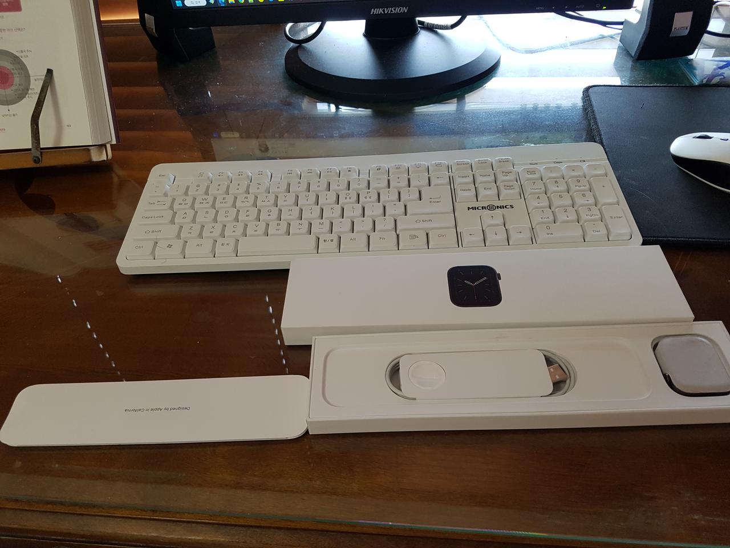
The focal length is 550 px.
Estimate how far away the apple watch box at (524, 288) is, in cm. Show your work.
Edge pixels: (282, 306), (677, 282)
Physical size ≈ 30.8 cm
Apparent size = √((677 − 282)² + (306 − 282)²) = 396 px
Depth = focal length × physical size / apparent size = 550 × 30.8 / 396 = 42.8 cm
